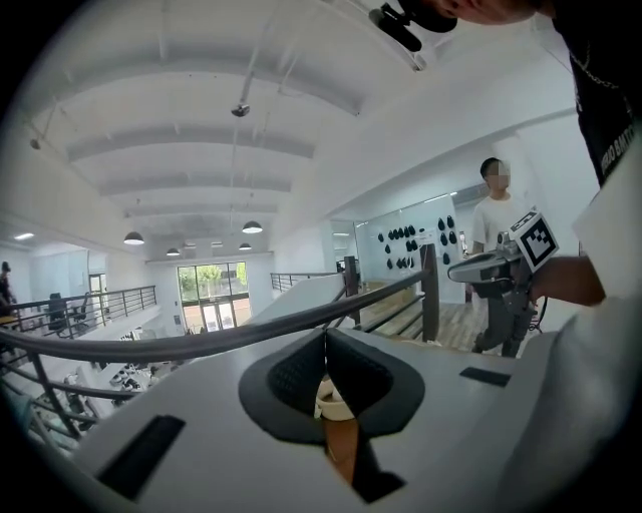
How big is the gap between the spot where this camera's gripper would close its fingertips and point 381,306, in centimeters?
384.9

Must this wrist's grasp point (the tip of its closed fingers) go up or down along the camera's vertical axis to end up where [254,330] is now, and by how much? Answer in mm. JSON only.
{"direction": "down", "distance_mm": 240}

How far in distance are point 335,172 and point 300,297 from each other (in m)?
2.32

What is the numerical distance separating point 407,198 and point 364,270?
2.26 metres

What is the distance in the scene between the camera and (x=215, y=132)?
200.3cm

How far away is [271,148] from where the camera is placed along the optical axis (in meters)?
2.65

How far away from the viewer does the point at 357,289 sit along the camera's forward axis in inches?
102.22

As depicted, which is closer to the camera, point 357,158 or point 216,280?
point 357,158

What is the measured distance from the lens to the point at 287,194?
4629 mm

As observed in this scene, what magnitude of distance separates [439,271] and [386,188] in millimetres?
2237

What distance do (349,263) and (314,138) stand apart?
8.775 feet

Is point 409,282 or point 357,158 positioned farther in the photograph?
point 357,158

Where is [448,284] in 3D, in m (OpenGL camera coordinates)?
(2.765, -0.629, -2.694)

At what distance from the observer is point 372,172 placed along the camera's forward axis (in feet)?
6.55

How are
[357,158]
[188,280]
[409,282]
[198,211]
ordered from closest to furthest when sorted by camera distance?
[409,282] < [357,158] < [198,211] < [188,280]

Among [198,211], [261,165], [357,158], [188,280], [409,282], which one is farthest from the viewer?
[188,280]

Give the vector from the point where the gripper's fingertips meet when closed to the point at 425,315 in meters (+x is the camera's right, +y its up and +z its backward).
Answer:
(1.063, -0.565, -1.209)

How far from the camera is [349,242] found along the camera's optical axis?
470.1 centimetres

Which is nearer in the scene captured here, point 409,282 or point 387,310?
point 409,282

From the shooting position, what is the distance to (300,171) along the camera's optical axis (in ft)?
12.35

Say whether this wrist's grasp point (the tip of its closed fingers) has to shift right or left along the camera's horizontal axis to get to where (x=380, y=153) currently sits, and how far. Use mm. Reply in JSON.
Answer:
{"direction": "right", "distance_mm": 823}

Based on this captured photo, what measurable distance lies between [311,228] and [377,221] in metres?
1.92

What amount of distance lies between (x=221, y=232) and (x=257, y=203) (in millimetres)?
2136

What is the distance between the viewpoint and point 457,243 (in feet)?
8.19

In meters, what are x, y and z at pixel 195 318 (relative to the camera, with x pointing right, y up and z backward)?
(-5.848, -2.921, -5.503)

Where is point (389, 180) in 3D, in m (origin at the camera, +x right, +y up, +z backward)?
(0.929, 1.018, -1.843)

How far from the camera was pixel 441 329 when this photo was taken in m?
1.80
